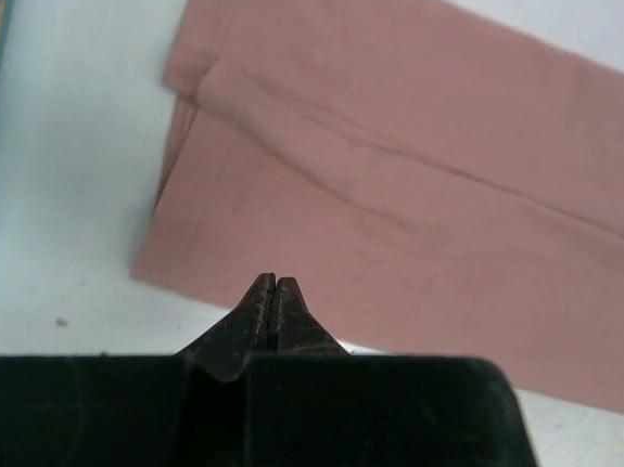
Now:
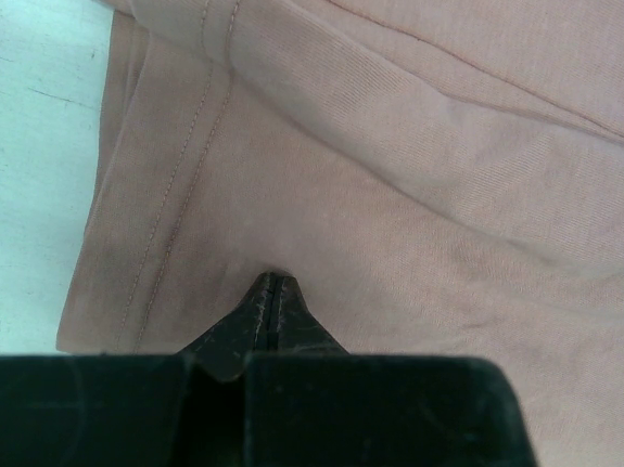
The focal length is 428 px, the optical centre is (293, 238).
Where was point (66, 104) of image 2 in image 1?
[144, 140]
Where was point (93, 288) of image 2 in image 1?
[151, 245]
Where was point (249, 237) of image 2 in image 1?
[243, 215]
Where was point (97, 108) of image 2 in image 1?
[161, 143]
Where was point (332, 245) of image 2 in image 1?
[289, 219]
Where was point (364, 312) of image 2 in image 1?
[307, 259]
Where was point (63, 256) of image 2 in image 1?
[132, 227]
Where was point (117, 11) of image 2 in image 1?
[177, 94]
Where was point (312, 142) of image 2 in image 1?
[277, 163]
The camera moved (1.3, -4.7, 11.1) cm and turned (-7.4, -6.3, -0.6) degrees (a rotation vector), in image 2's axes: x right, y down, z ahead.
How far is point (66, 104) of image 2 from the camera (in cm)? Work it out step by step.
Same point in image 1: (144, 140)
Lens distortion: small
Without the rotation = (144, 140) rotated by (7.4, 6.3, 0.6) degrees = (192, 83)
Shift in x = 192 - 66 = 126 px
Pixels from centre = 192 - 293 = -101 px
Depth = (focal length × move right - pixels from centre × move ahead) / shift = (428 × 1.3 - (-101) × 11.1) / 126 = (556.4 - (-1121.1)) / 126 = 1677.5 / 126 = 13.3 cm
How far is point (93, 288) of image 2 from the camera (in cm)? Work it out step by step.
Same point in image 1: (151, 245)
Lens distortion: small
Without the rotation = (151, 245) rotated by (7.4, 6.3, 0.6) degrees = (201, 189)
Shift in x = 201 - 93 = 108 px
Pixels from centre = 201 - 293 = -92 px
Depth = (focal length × move right - pixels from centre × move ahead) / shift = (428 × 1.3 - (-92) × 11.1) / 108 = (556.4 - (-1021.2)) / 108 = 1577.6 / 108 = 14.6 cm
